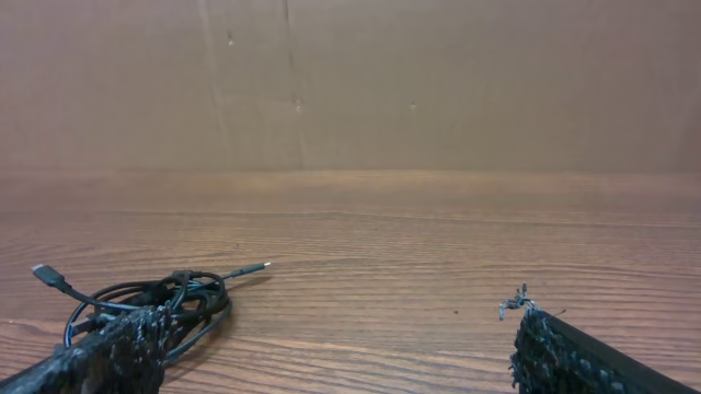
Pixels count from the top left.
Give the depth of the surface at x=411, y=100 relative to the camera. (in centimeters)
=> 56.6 centimeters
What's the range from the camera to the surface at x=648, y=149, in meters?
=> 0.543 meters
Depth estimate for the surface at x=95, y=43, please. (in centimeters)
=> 60.0 centimeters
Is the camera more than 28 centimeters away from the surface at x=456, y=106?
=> Yes
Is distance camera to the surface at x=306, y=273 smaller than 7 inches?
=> No
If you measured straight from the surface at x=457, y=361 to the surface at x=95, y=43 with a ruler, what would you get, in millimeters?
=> 723 millimeters
